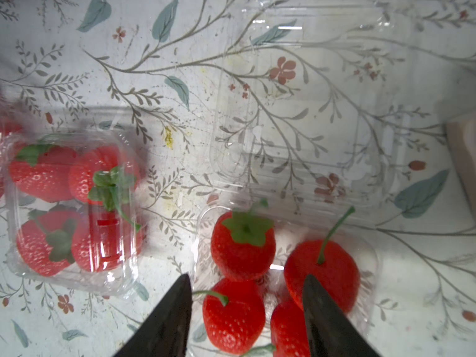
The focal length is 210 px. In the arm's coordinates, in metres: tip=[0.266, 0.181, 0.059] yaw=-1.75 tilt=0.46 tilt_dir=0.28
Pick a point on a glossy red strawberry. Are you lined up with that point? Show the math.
Glossy red strawberry: at (234, 322)
Spot straight below the gripper: (257, 266)
Error right in the image: about -0.012 m
Error up in the image: about -0.033 m
Image right, in the arm's axes = (cos(yaw), sin(yaw)) = (cos(-1.75), sin(-1.75)) = (-0.178, -0.984)
Image up, in the arm's axes = (-sin(yaw), cos(yaw)) = (0.984, -0.178)
Move = error right * image right + error up * image up = -0.012 * (-0.178, -0.984) + (-0.033) * (0.984, -0.178) = (-0.030, 0.018) m
New position = tip + move = (0.266, 0.181) + (-0.030, 0.018) = (0.236, 0.199) m
Distance to move = sqrt((-0.030)^2 + 0.018^2) = 0.035 m
Lined up (within 0.02 m)? 0.035 >= 0.02, so no
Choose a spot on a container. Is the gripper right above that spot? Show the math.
Container: at (73, 176)
Spot straight below the gripper: (257, 266)
Error right in the image: about -0.114 m
Error up in the image: about 0.042 m
Image right, in the arm's axes = (cos(yaw), sin(yaw)) = (cos(-1.75), sin(-1.75)) = (-0.178, -0.984)
Image up, in the arm's axes = (-sin(yaw), cos(yaw)) = (0.984, -0.178)
Move = error right * image right + error up * image up = -0.114 * (-0.178, -0.984) + 0.042 * (0.984, -0.178) = (0.062, 0.105) m
New position = tip + move = (0.266, 0.181) + (0.062, 0.105) = (0.328, 0.286) m
Distance to move = sqrt(0.062^2 + 0.105^2) = 0.122 m
Lined up (within 0.02 m)? 0.122 >= 0.02, so no
